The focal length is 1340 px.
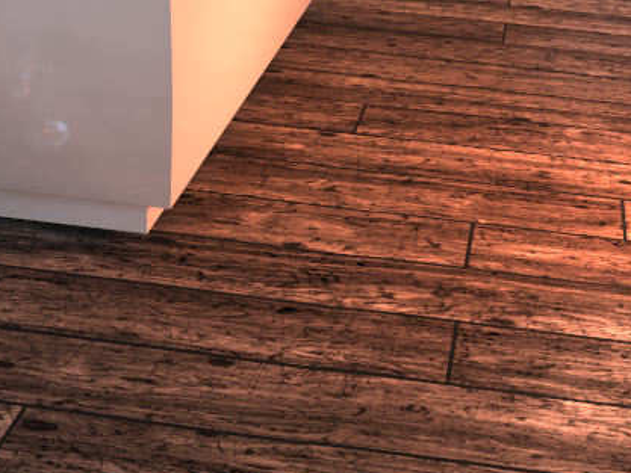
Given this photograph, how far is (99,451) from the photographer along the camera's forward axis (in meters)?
1.90

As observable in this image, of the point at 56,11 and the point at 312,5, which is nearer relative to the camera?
the point at 56,11

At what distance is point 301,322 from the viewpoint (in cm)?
226

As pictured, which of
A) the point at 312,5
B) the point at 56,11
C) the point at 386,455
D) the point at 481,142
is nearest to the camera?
the point at 386,455

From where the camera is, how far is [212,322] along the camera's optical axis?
2.24 meters

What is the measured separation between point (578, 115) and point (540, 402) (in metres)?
1.36

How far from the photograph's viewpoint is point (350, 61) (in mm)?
3557

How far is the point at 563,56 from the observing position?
3.71m

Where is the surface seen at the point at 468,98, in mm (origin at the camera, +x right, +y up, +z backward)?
(382, 344, -3336)

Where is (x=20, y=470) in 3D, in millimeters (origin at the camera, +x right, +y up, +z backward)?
(-403, -321, -1851)

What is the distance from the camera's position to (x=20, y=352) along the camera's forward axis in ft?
6.98

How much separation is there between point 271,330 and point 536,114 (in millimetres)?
1286

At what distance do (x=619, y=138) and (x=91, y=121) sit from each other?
4.57 feet

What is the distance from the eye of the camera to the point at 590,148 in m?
3.07

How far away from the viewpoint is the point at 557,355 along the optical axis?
220cm

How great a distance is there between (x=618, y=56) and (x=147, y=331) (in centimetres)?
201

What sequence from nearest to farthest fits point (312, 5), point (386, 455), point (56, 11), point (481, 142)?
point (386, 455) < point (56, 11) < point (481, 142) < point (312, 5)

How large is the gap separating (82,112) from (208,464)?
697 millimetres

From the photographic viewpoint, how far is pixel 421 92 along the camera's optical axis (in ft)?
11.0

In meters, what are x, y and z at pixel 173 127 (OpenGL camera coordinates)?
(-0.24, 0.18, -2.27)

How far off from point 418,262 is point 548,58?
1.39 meters

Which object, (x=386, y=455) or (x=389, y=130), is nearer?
(x=386, y=455)
